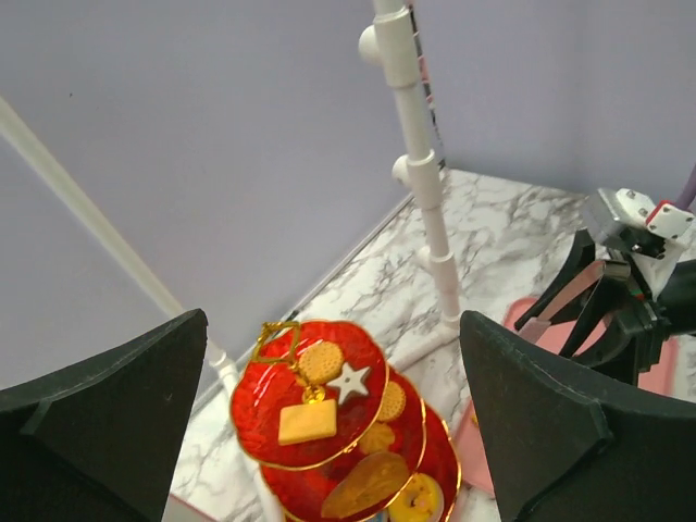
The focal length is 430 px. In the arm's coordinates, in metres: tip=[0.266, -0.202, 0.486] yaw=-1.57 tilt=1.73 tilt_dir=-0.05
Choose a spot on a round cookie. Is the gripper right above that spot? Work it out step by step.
Round cookie: pixel (320, 363)
Spot straight below the gripper: below the image
Error right in the image ~ -0.100 m
Error up in the image ~ 0.166 m
Image right, in the arm's axes = (cos(yaw), sin(yaw)) = (cos(-1.57), sin(-1.57)) = (0.001, -1.000)
Image up, in the arm's axes = (-sin(yaw), cos(yaw)) = (1.000, 0.001)
Move = error right * image right + error up * image up = -0.100 * (0.001, -1.000) + 0.166 * (1.000, 0.001) = (0.166, 0.100) m
Goal = tip + move = (0.266, -0.202) + (0.166, 0.100) = (0.432, -0.102) m
Length of the move = sqrt(0.166**2 + 0.100**2) = 0.194 m
Lined up (within 0.02 m)? 0.194 >= 0.02, so no
